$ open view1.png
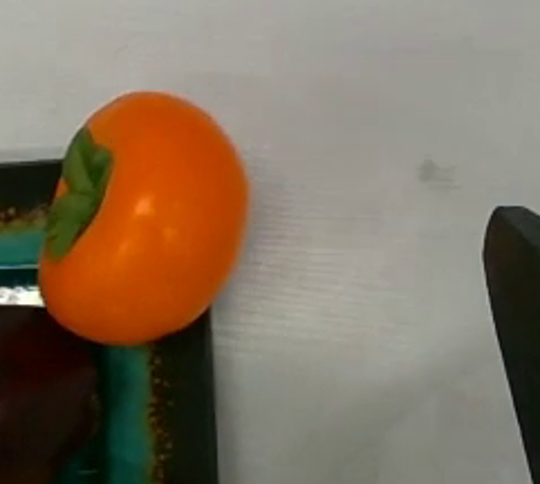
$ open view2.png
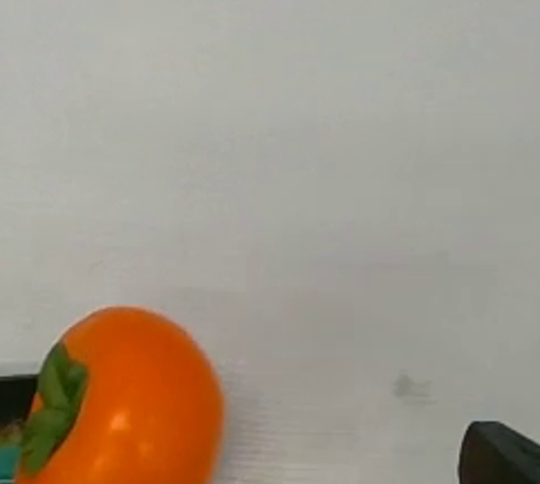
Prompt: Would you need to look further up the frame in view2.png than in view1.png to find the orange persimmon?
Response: no

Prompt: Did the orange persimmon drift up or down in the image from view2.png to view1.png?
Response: up

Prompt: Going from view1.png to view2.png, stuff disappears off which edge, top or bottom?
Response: bottom

